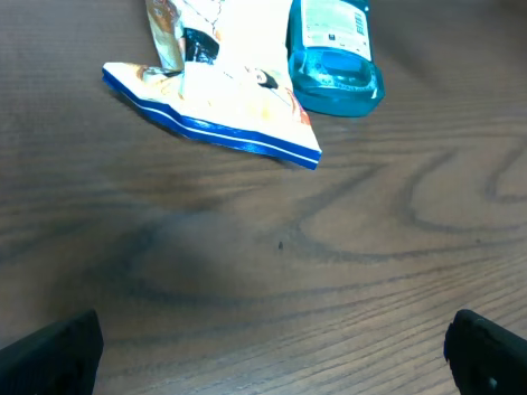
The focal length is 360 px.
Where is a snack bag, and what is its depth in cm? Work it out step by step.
Pixel: (218, 95)
Endpoints: (109, 84), (291, 84)
Apparent size = 291 - 109 = 182 px
Physical size ≈ 11.7 cm
Distance = focal length · physical size / apparent size = 360 · 11.7 / 182 = 23.1 cm
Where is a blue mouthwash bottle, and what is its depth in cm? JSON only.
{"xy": [338, 82], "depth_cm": 26.5}
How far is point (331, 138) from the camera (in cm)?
28.5
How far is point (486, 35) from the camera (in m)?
0.409
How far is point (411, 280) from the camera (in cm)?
25.7
